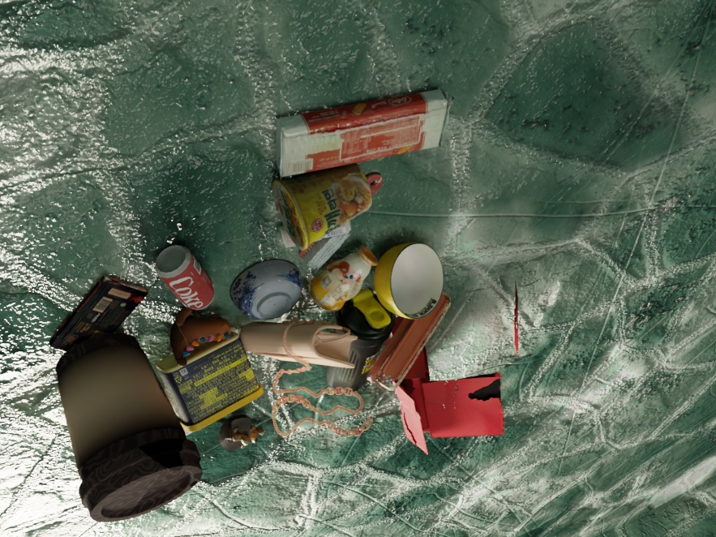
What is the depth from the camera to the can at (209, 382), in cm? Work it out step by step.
Opposite edges: (167, 398), (249, 362)
Physical size parallel to the image plane ≈ 13.8 cm
Apparent size = √((249 - 167)² + (398 - 362)²) = 90 px
Focal length ≈ 740 px
Depth = focal length · physical size / apparent size = 740 · 13.8 / 90 = 113.5 cm
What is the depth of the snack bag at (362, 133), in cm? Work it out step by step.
Opposite edges: (279, 148), (447, 114)
Physical size parallel to the image plane ≈ 21.6 cm
Apparent size = √((447 - 279)² + (148 - 114)²) = 171 px
Depth = focal length · physical size / apparent size = 740 · 21.6 / 171 = 93.5 cm
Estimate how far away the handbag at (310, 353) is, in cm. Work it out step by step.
Opposite edges: (239, 336), (356, 336)
Physical size parallel to the image plane ≈ 17.6 cm
Apparent size = 356 - 239 = 117 px
Depth = focal length · physical size / apparent size = 740 · 17.6 / 117 = 111.3 cm
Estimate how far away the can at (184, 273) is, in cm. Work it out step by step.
Opposite edges: (163, 249), (207, 306)
Physical size parallel to the image plane ≈ 9.9 cm
Apparent size = √((207 - 163)² + (306 - 249)²) = 72 px
Depth = focal length · physical size / apparent size = 740 · 9.9 / 72 = 101.8 cm
